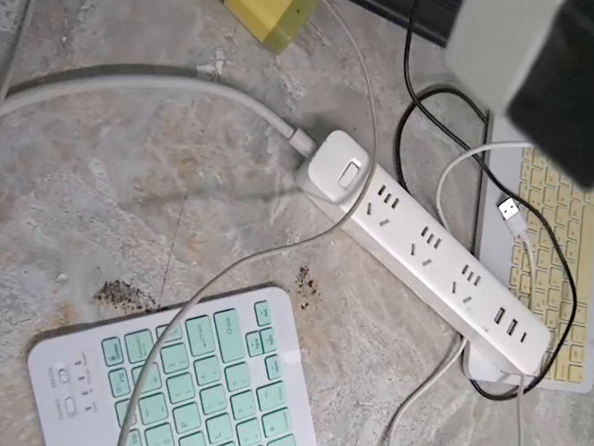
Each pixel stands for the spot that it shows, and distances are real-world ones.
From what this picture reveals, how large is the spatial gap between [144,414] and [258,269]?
10.3cm

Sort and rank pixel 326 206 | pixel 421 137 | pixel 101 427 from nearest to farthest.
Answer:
1. pixel 101 427
2. pixel 326 206
3. pixel 421 137

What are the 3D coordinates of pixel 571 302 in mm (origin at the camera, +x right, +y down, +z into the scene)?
(242, 66, 444)

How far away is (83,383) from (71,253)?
6.7 cm

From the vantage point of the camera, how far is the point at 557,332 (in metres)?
0.433

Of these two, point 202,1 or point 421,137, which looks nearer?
point 202,1

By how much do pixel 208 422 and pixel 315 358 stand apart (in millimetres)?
78

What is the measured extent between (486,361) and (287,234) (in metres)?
0.183

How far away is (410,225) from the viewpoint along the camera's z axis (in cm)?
36.3

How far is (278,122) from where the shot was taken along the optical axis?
35.3 centimetres

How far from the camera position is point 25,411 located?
0.296 m

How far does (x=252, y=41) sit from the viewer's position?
1.212ft

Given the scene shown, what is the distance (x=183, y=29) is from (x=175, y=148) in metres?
0.069

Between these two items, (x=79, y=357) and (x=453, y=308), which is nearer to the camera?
(x=79, y=357)

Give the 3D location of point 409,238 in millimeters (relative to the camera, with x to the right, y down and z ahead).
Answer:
(78, 11, 360)

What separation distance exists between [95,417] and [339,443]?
15.3 centimetres

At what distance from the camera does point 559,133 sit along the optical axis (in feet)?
0.382

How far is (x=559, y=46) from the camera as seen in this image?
0.111m

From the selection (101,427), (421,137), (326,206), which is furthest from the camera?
(421,137)

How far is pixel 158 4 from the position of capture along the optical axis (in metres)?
0.350

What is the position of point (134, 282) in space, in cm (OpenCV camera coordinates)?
(-9.1, 3.4, 32.5)

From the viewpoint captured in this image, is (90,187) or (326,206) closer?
(90,187)

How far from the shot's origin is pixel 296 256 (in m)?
0.362
